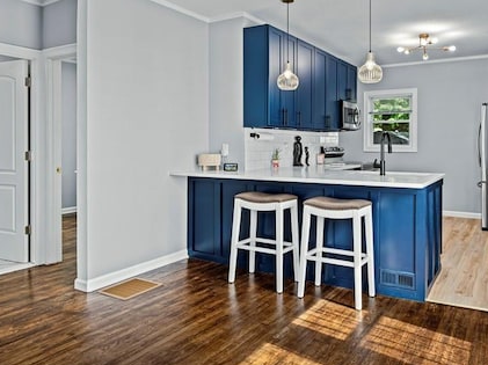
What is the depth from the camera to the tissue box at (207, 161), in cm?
457.6
